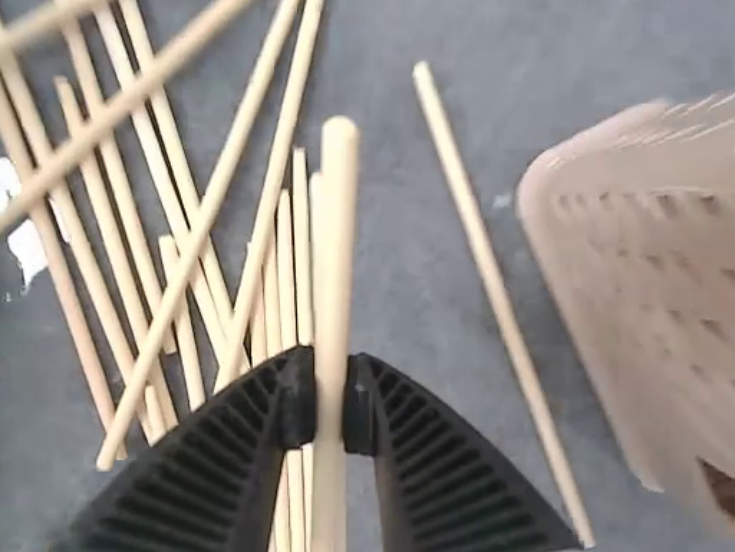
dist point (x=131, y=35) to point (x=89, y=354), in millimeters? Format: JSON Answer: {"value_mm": 113}
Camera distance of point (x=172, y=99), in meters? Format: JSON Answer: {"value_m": 0.230}
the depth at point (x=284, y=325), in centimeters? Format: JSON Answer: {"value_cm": 24.3}
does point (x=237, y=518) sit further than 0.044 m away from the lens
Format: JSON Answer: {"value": true}
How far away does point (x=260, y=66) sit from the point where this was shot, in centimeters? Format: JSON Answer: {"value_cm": 23.0}
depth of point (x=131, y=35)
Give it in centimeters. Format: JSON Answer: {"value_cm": 22.5}
